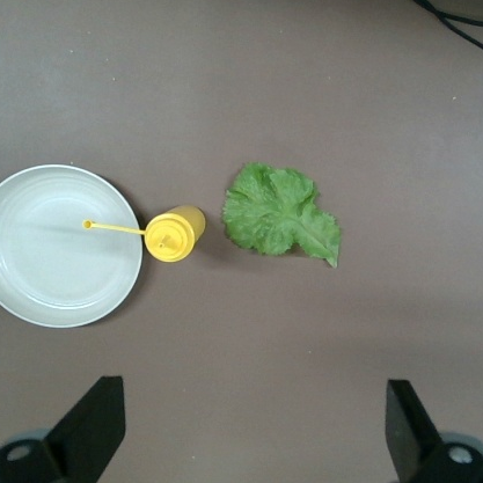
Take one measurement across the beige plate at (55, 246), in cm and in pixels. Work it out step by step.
Real size ≈ 19.7 cm
Edges: (57, 165), (57, 327)
Apparent size = 327 - 165 = 162 px
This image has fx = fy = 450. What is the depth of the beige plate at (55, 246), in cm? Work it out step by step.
Distance from the camera = focal length · real size / apparent size = 450 · 19.7 / 162 = 54.7 cm
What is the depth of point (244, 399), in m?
0.601
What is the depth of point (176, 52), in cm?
54.8
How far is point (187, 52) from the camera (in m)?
0.549
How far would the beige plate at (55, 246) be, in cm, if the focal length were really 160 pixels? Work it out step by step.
Distance from the camera = focal length · real size / apparent size = 160 · 19.7 / 162 = 19.5 cm
